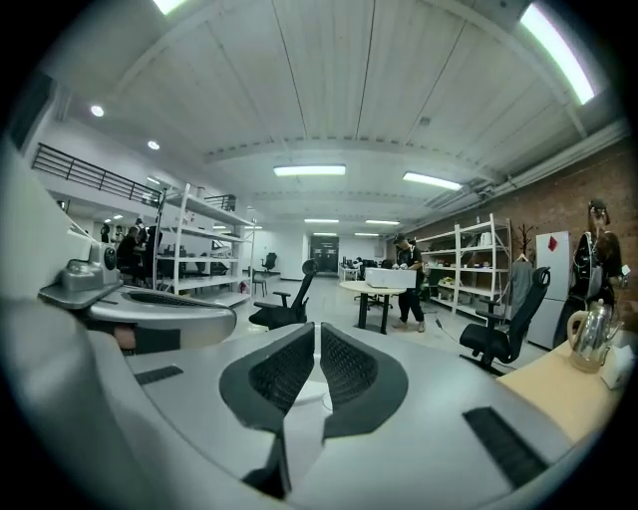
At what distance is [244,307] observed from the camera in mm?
2858

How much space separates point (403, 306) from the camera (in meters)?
2.308

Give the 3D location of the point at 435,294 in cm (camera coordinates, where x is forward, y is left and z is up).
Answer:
(342.9, -316.6, -117.4)

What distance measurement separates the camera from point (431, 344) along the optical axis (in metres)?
1.612

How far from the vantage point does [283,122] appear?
162.7 cm

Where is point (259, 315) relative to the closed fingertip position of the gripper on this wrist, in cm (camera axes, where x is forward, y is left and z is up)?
(136.9, 62.7, -63.1)

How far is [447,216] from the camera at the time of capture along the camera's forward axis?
3605mm

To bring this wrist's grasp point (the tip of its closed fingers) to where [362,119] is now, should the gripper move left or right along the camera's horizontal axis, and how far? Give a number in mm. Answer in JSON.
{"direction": "right", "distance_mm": 561}

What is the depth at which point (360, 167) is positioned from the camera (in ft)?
8.665

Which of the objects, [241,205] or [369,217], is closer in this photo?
[241,205]

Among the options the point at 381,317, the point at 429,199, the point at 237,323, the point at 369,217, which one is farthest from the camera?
the point at 369,217

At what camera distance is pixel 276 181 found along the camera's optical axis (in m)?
3.355

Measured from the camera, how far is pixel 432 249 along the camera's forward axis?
405.2 centimetres

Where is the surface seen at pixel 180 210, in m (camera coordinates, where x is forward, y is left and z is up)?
(1.469, 1.744, 0.516)

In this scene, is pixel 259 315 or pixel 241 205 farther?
pixel 241 205

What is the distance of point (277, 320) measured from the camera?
1416 mm

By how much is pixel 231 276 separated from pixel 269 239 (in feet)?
9.716

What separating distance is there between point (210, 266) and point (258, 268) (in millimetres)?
1895

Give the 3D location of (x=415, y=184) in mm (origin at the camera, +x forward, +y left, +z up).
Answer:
(2948, -2207, 1534)

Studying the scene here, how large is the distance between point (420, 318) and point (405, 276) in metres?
0.897

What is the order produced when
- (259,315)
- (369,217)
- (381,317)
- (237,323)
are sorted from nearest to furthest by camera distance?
(259,315) → (237,323) → (381,317) → (369,217)

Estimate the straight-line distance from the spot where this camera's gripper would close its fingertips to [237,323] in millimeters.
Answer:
2611

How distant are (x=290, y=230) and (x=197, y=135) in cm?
455.5

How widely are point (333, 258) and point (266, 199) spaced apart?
3297 mm

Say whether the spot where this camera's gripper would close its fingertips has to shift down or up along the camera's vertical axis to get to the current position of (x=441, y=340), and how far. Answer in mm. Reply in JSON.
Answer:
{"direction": "down", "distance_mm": 1250}

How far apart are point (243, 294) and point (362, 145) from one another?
3.824 m

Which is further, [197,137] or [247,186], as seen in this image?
[247,186]
